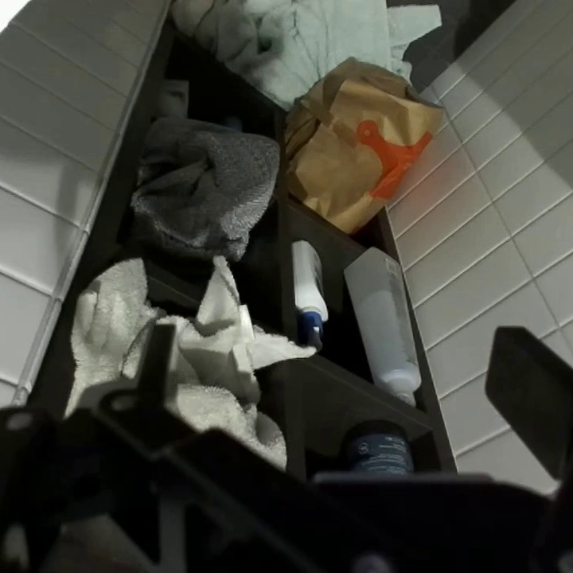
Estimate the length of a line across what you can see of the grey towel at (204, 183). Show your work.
True span ≈ 15.3 cm
Endpoints: (188, 256), (218, 126)
Span in pixels = √((218 − 188)² + (256 − 126)²) = 133 px
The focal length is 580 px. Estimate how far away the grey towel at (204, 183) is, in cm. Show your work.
Depth = focal length × true span / span in pixels = 580 × 15.3 / 133 = 66.7 cm
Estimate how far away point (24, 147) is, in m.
0.437
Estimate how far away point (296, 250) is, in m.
0.688
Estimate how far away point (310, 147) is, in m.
0.806
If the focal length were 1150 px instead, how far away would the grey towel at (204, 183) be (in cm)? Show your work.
Depth = focal length × true span / span in pixels = 1150 × 15.3 / 133 = 132.3 cm
